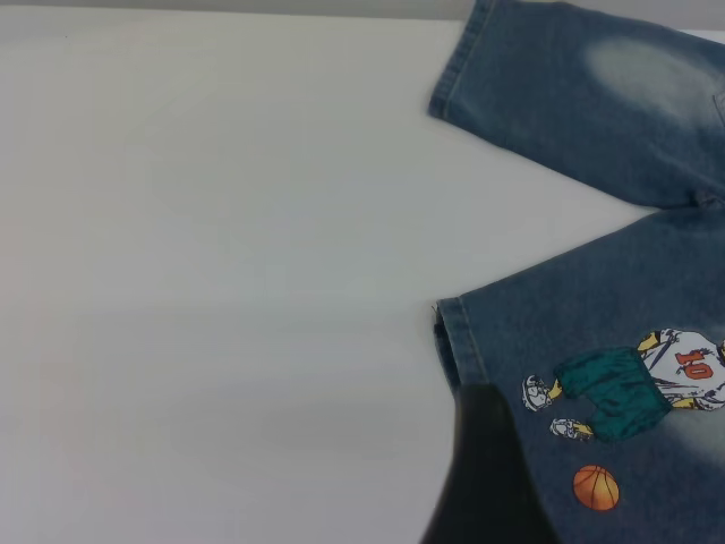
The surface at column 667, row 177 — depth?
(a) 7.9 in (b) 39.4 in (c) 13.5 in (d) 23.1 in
(d)
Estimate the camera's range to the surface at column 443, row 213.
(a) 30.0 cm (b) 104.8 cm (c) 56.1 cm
(c)
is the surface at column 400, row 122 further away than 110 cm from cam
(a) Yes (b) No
(b)
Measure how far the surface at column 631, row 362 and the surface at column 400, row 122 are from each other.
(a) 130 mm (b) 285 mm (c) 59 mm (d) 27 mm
(b)
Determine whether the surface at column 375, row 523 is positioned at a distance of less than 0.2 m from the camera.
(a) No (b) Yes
(a)
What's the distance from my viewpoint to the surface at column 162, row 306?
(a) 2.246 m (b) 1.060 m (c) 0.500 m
(c)
